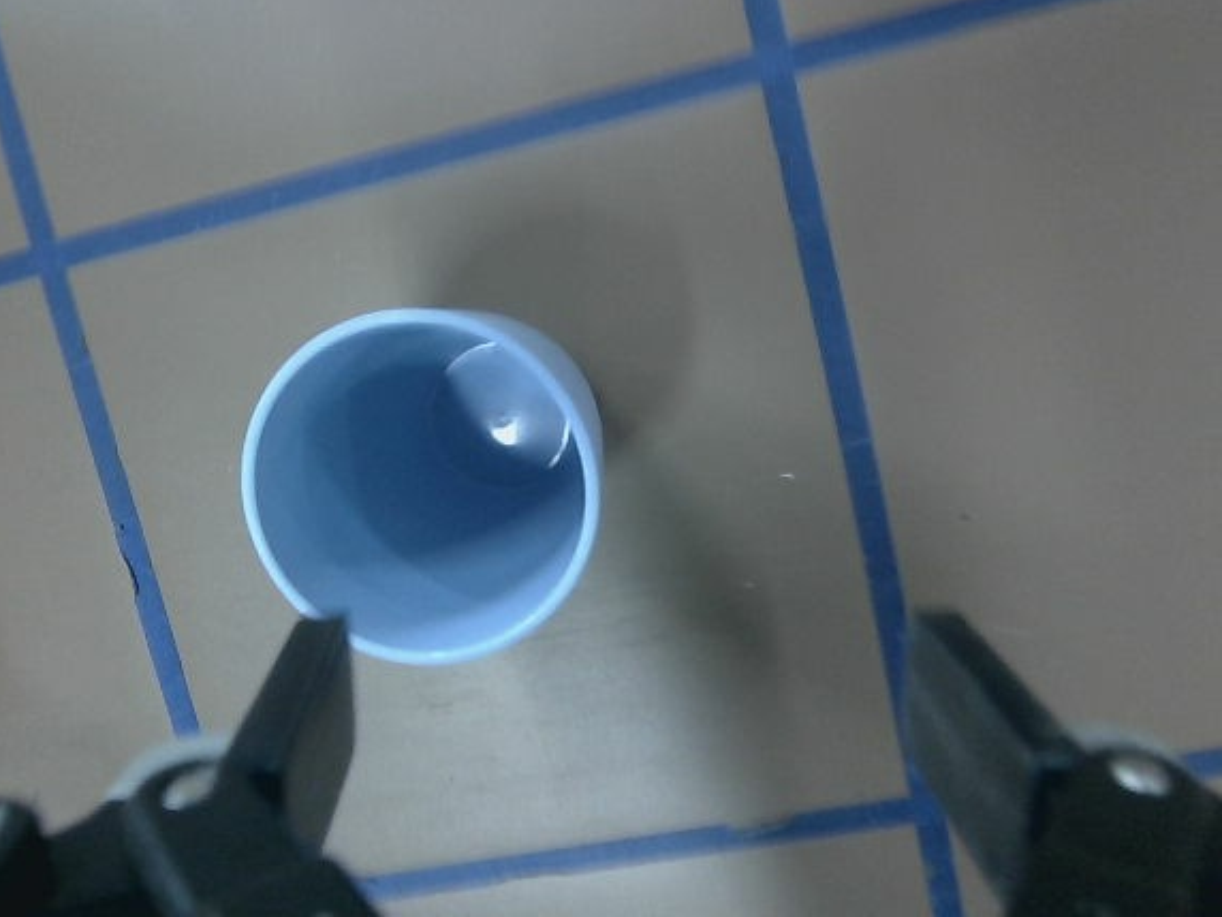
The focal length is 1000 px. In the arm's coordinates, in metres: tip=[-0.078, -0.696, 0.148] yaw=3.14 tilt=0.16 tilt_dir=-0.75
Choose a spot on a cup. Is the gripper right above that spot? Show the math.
Cup: pixel (421, 473)
Going straight down, the gripper lands at: (662, 475)
Error right in the picture ~ -0.072 m
Error up in the picture ~ 0.004 m
Picture right, in the arm's axes = (cos(yaw), sin(yaw)) = (cos(3.14), sin(3.14)) = (-1.000, 0.002)
Picture up, in the arm's axes = (-sin(yaw), cos(yaw)) = (-0.002, -1.000)
Move = error right * picture right + error up * picture up = -0.072 * (-1.000, 0.002) + 0.004 * (-0.002, -1.000) = (0.072, -0.004) m
Target = tip + move = (-0.078, -0.696) + (0.072, -0.004) = (-0.006, -0.700) m
Length of the move = sqrt(0.072**2 + (-0.004)**2) = 0.072 m
Lined up (within 0.02 m)? 0.072 >= 0.02, so no
